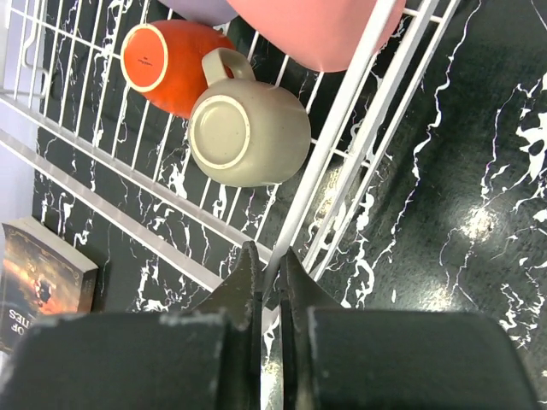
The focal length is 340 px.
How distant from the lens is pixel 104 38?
34.5 cm

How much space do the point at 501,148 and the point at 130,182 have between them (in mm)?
335

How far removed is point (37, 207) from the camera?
17.66 inches

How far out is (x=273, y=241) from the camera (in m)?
0.290

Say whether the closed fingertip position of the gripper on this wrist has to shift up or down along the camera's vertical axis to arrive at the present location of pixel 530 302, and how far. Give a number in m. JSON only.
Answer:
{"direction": "down", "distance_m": 0.041}

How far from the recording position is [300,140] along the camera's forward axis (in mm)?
197

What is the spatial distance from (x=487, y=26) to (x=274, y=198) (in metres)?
0.185

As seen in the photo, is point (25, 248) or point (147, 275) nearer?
point (147, 275)

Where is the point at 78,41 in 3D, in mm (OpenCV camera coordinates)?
(-218, -184, 364)

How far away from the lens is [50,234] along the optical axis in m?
0.432

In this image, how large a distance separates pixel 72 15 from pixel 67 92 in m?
0.082

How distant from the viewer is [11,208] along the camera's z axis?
459mm

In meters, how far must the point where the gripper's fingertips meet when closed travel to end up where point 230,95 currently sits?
0.085

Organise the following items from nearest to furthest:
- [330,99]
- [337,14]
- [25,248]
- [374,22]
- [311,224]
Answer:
[374,22]
[337,14]
[330,99]
[311,224]
[25,248]

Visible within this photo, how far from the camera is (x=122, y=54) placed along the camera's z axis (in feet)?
0.642

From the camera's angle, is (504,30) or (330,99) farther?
(330,99)

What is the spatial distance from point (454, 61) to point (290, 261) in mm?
181

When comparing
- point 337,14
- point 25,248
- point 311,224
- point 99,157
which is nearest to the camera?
point 337,14

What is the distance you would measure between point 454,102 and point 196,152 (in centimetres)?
16.6

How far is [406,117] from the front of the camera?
0.750 ft

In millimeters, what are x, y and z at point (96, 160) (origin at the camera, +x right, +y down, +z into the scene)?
(-206, -55, 380)

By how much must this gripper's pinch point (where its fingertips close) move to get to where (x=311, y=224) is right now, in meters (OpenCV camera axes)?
(0.030, -0.007, 0.123)

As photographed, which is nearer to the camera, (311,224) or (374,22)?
(374,22)

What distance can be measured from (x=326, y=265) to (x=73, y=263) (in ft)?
1.021

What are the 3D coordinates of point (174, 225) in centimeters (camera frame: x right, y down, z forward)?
(-10.4, 1.8, 34.0)

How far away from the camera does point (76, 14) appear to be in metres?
0.354

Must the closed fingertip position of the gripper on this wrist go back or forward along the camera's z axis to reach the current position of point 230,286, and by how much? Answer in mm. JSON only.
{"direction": "back", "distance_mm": 53}
